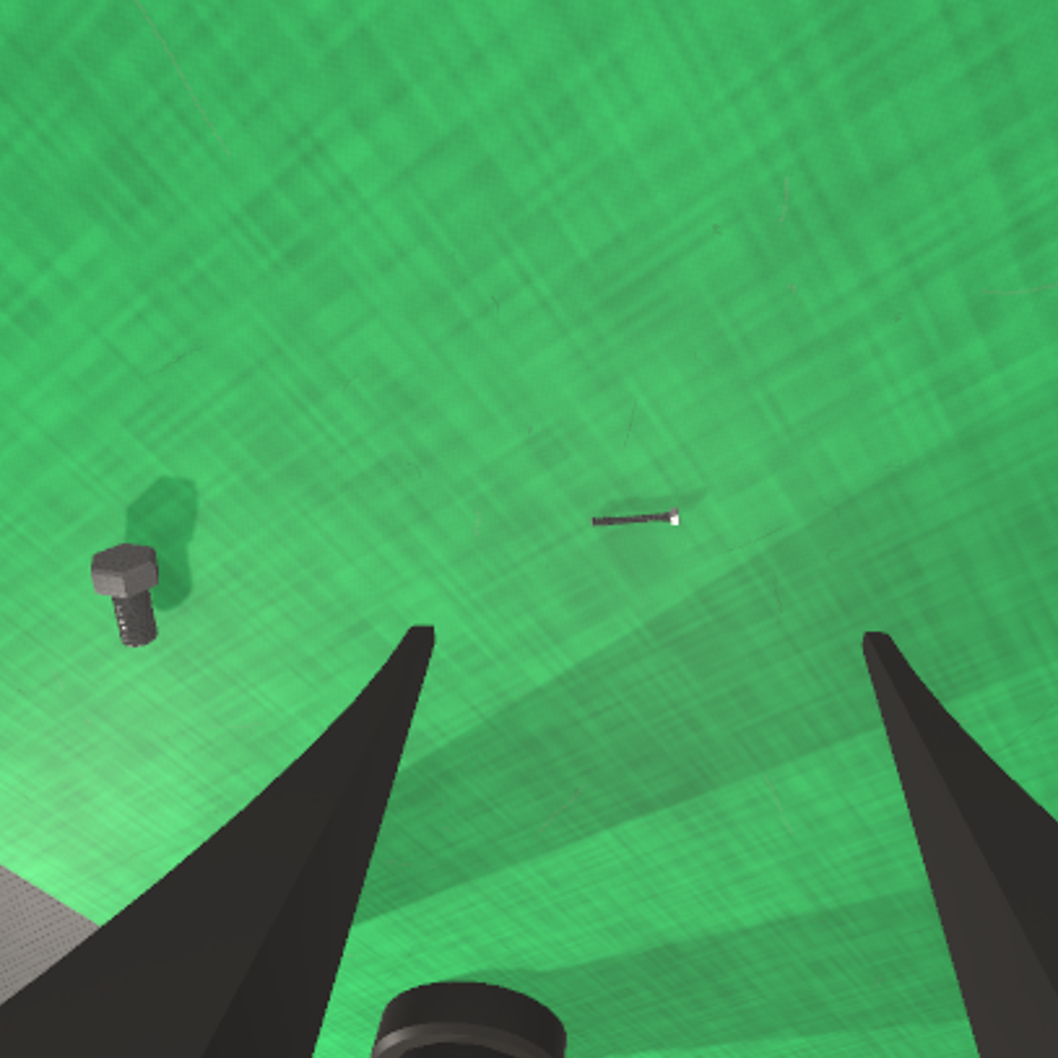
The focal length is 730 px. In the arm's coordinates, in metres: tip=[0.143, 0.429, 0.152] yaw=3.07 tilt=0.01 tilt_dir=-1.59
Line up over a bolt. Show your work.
Bolt: pixel (640, 518)
Spot straight below the gripper: (647, 476)
Gap right in the picture ≈ -0.001 m
Gap up in the picture ≈ -0.012 m
Picture right, in the arm's axes = (cos(yaw), sin(yaw)) = (cos(3.07), sin(3.07)) = (-0.997, 0.072)
Picture up, in the arm's axes = (-sin(yaw), cos(yaw)) = (-0.072, -0.997)
Move = gap right × picture right + gap up × picture up = -0.001 × (-0.997, 0.072) + (-0.012) × (-0.072, -0.997) = (0.002, 0.012) m
Target = tip + move = (0.143, 0.429) + (0.002, 0.012) = (0.145, 0.441) m
Distance to move = √(0.002² + 0.012²) = 0.012 m
Lined up before the move (within 0.02 m)? 0.012 < 0.02, so yes
